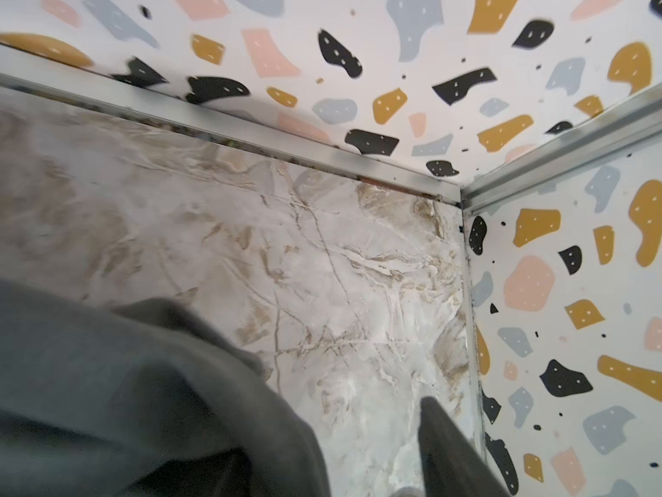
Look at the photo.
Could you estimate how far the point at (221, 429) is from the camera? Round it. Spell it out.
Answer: Eight centimetres.
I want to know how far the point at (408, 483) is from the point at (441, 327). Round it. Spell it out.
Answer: Thirteen centimetres.
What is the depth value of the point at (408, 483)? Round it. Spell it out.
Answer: Twenty-five centimetres.
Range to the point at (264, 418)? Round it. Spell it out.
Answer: Eight centimetres.
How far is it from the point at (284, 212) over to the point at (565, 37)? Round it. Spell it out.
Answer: Twenty-three centimetres.
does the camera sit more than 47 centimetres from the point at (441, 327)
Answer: No.
